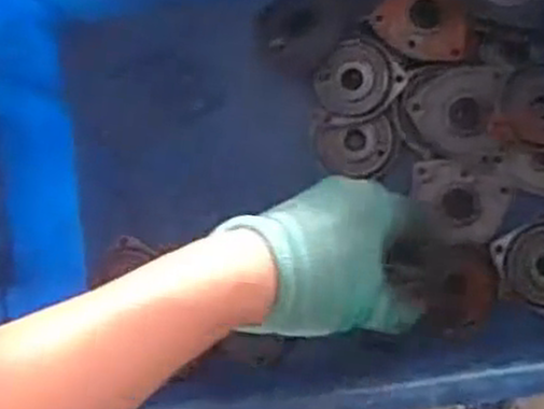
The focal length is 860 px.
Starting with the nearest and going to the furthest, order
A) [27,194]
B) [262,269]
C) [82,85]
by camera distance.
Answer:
[262,269] → [27,194] → [82,85]

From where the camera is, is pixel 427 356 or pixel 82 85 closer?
pixel 427 356

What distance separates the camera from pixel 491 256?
0.56m

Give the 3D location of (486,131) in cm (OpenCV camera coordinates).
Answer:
(14.6, -4.9, 57.4)

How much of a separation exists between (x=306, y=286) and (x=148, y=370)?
0.09m

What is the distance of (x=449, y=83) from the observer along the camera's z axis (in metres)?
0.57

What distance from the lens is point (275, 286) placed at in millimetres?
430

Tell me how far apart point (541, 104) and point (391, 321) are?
0.649 feet

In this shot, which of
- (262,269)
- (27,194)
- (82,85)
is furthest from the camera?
(82,85)

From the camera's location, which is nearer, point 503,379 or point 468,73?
point 503,379

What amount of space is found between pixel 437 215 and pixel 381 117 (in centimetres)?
7.8

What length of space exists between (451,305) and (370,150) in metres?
0.12

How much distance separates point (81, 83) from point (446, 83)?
0.27 m

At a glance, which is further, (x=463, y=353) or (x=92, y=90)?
(x=92, y=90)

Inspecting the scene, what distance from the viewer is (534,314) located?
22.12 inches

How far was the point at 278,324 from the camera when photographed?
43.1 cm

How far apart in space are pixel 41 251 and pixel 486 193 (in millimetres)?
298

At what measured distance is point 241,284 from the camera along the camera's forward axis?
16.63 inches

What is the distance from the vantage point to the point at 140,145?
26.22 inches

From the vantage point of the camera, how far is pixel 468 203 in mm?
577

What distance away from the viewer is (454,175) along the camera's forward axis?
1.901ft

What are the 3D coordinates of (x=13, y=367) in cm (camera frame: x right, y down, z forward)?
(-11.0, 7.0, 37.6)

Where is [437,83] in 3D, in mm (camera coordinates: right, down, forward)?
(113, -82, 573)
